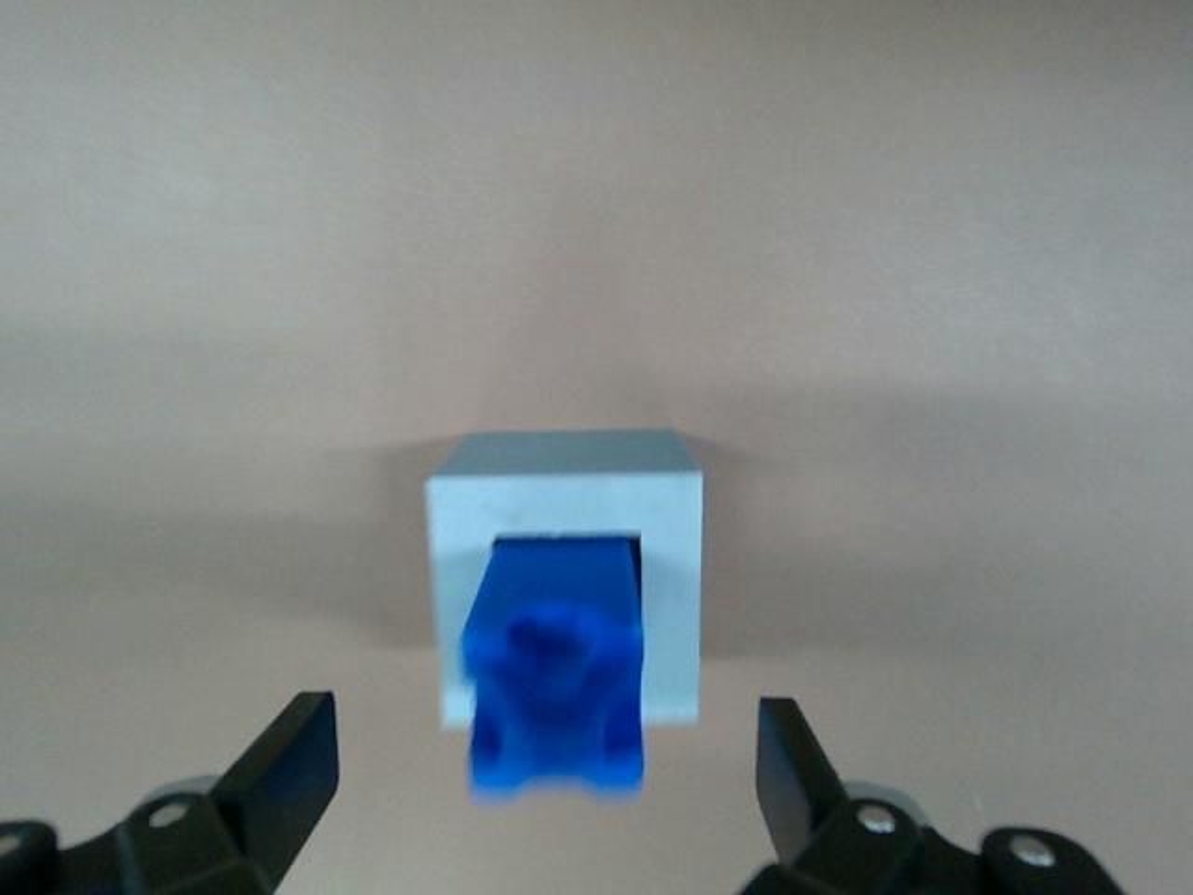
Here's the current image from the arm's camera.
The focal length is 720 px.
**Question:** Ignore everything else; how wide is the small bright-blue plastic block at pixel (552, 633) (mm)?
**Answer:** 45

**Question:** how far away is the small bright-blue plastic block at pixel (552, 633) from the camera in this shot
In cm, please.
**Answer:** 18.6

